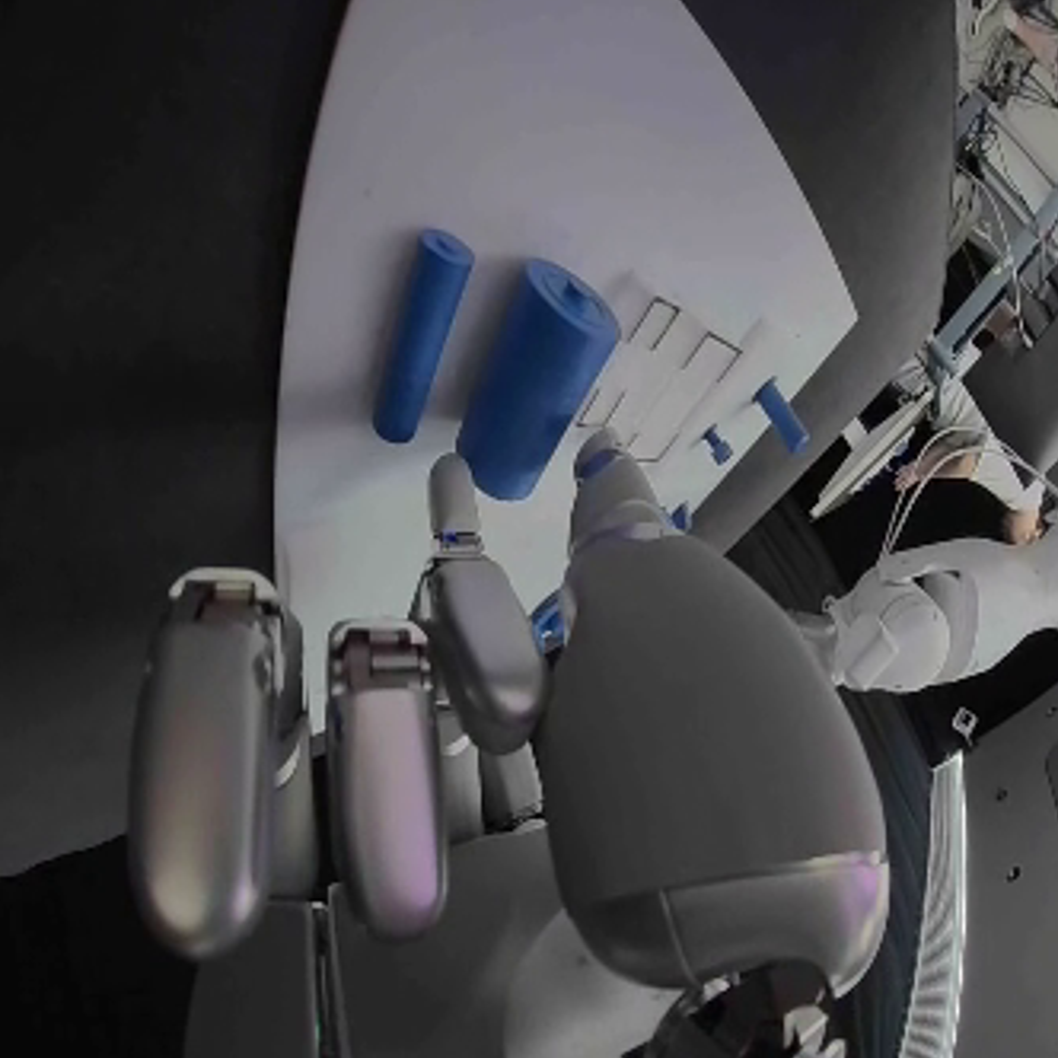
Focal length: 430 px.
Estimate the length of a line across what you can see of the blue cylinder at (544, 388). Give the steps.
Real span: about 3.1 cm
Edges: (484, 364), (581, 404)
Span in pixels = sqrt((581 - 484)^2 + (404 - 364)^2) = 105 px
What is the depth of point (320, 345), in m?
0.10
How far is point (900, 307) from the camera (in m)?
0.33
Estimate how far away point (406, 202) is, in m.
0.08
